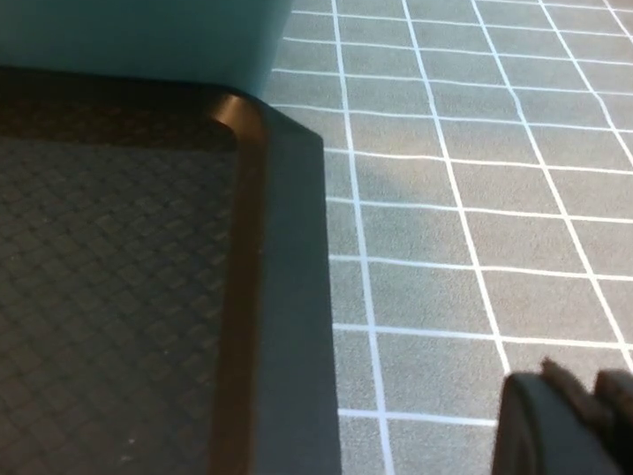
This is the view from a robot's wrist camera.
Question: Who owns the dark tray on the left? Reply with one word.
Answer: Unknown

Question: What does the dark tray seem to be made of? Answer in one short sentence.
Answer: It seems to be made of plastic.

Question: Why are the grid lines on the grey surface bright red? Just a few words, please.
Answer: They're white, not red.

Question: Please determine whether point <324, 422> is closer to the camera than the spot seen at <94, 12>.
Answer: yes

